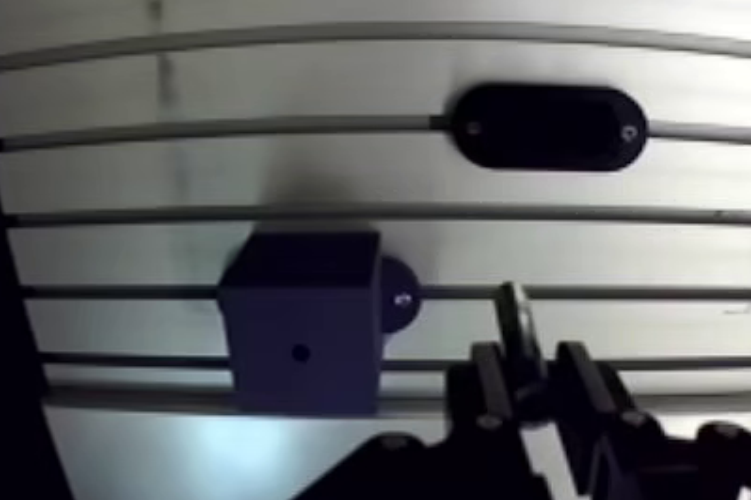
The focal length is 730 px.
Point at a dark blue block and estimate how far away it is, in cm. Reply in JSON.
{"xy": [300, 326], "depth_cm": 35.2}
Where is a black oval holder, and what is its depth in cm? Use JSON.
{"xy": [546, 126], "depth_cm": 36.0}
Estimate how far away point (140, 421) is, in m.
0.455
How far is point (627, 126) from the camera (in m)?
0.358
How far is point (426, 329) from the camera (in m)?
0.431
